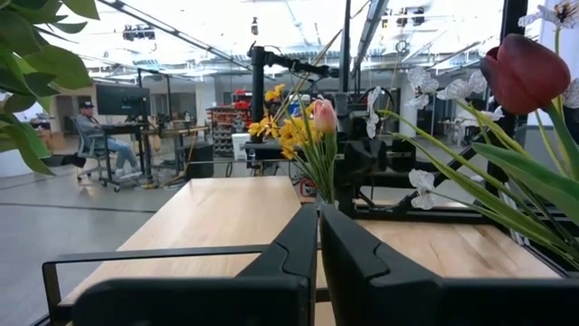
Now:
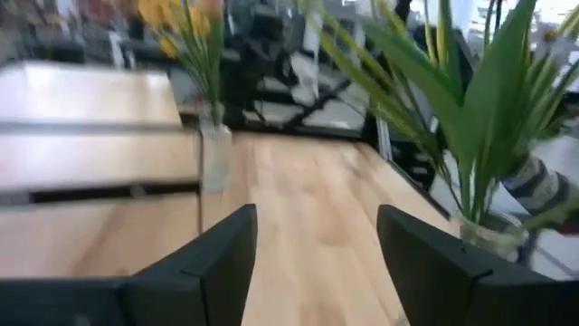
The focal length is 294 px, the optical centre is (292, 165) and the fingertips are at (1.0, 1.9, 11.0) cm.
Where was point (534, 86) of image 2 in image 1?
out of view
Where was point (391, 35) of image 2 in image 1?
[504, 153]
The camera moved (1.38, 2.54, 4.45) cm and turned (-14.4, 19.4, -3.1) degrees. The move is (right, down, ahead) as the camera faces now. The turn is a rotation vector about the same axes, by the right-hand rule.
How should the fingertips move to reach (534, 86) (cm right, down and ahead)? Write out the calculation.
In image 1: out of view, so can't triangulate
Depth ~ 17.8 cm
Right of the camera ~ 14.9 cm
Down from the camera ~ -4.9 cm
From the fingertips = (right, down, depth) - fingertips = (14.9, -4.9, 17.8) - (1.0, 1.9, 11.0) = (13.9, -6.8, 6.8) cm
Is that point where the fingertips would close? no
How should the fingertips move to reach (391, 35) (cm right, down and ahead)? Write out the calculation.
In image 1: (504, 153)
Lens distortion: small
With the camera's turn undone = (504, 153) rotated by (14.4, -19.4, 3.1) degrees = (385, 92)
Disparity in y = 92 - 35 = 57 px
Pixels from centre = 92 - 165 = -73 px
Depth = (focal length * move down - pixels from centre * move ahead) / disparity = (294 * 2.54 - (-73) * 4.45) / 57 = (746.76 - (-324.85)) / 57 = 1071.61 / 57 = 18.8 cm
Right of the camera = (x - centre x) * depth / focal length = (391 - 292) * 18.8 / 294 = 6.3 cm
Down from the camera = (y - centre y) * depth / focal length = (35 - 165) * 18.8 / 294 = -8.3 cm
From the fingertips = (right, down, depth) - fingertips = (6.3, -8.3, 18.8) - (1.0, 1.9, 11.0) = (5.3, -10.2, 7.8) cm
Is that point where the fingertips would close? no
